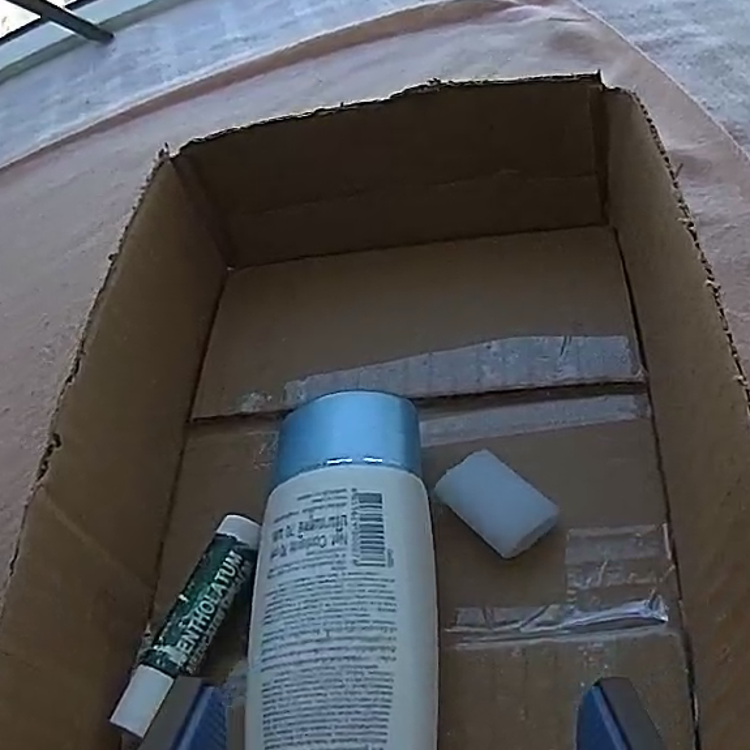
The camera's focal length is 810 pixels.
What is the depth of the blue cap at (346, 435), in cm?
23.6
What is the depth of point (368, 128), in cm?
26.5
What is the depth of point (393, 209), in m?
0.29
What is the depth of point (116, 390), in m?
0.23
